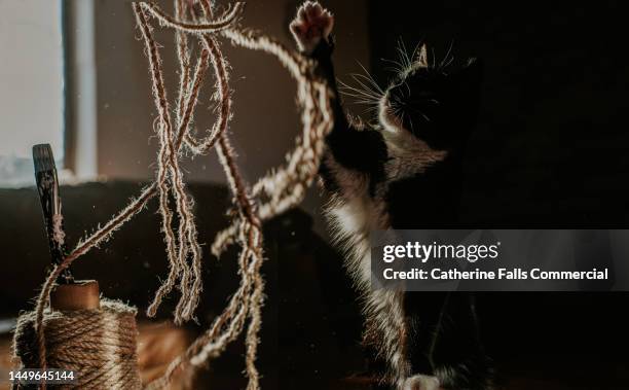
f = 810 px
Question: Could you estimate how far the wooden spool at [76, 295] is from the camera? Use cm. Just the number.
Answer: 65.5

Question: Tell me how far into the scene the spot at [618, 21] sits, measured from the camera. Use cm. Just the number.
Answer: 71.0

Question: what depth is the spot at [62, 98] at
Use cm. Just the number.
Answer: 79.1

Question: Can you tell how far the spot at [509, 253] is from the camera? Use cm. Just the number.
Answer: 72.9

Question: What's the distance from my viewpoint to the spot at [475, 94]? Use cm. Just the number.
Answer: 73.7

